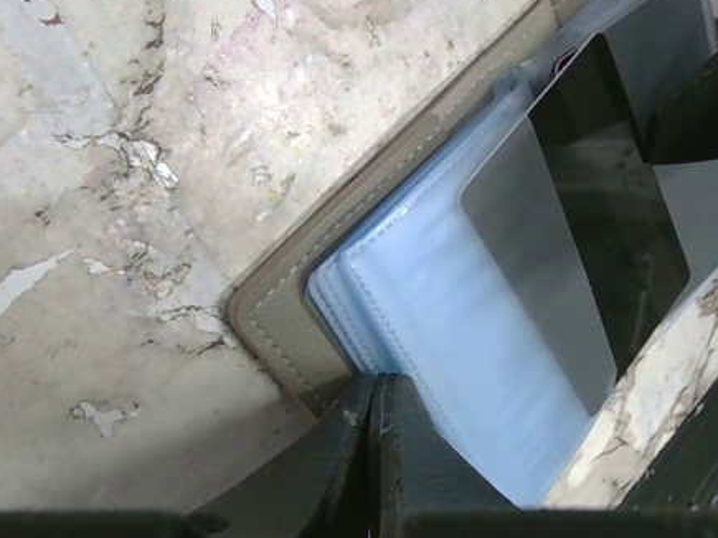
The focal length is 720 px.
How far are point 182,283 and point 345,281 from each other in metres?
0.030

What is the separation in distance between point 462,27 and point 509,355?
7.3cm

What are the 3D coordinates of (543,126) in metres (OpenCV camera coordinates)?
(0.041, -0.032, 0.157)

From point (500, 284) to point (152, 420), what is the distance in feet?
0.255

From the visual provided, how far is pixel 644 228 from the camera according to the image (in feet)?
0.605

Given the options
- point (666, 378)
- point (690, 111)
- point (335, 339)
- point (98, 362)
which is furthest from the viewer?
point (666, 378)

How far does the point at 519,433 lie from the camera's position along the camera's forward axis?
169 millimetres

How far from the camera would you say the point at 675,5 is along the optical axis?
7.03 inches

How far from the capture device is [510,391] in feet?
0.541

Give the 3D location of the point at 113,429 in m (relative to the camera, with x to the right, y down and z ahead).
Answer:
(-0.041, 0.027, 0.122)

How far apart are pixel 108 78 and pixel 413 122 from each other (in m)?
0.061

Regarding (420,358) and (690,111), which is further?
(690,111)

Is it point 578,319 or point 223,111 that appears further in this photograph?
point 578,319

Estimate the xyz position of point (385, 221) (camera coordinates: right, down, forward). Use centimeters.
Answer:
(0.5, -0.9, 13.7)

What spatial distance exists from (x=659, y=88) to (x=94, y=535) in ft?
0.591

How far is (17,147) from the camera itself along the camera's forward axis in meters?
0.106

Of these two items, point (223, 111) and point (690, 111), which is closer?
point (223, 111)

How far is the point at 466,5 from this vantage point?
151 millimetres

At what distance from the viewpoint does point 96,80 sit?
110mm

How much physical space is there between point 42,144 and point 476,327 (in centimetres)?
9.1

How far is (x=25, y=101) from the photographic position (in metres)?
0.105

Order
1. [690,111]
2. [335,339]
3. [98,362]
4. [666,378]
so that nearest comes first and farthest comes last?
[98,362]
[335,339]
[690,111]
[666,378]

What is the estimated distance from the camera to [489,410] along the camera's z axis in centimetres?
16.1
